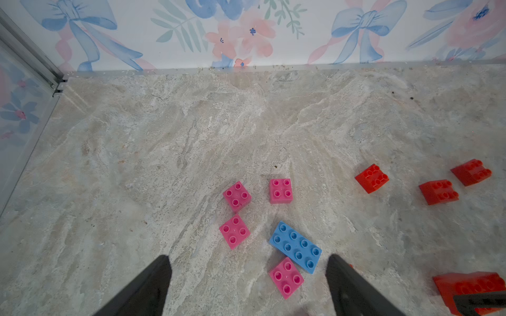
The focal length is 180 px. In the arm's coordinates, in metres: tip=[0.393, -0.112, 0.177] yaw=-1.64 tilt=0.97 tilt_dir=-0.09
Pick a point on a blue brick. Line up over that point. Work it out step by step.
Blue brick: pixel (296, 247)
Spot straight below the gripper: (246, 262)
Gap right in the picture ≈ 0.066 m
Gap up in the picture ≈ 0.017 m
Picture right, in the arm's axes = (cos(yaw), sin(yaw)) = (cos(-1.64), sin(-1.64)) = (-0.069, -0.998)
Picture up, in the arm's axes = (-sin(yaw), cos(yaw)) = (0.998, -0.069)
Move = gap right * picture right + gap up * picture up = 0.066 * (-0.069, -0.998) + 0.017 * (0.998, -0.069) = (0.012, -0.067) m
Target = tip + move = (0.393, -0.112) + (0.012, -0.067) = (0.405, -0.179) m
Length of the move = sqrt(0.012^2 + (-0.067)^2) = 0.068 m
Lined up to begin with (within 0.02 m)? 0.068 >= 0.02, so no
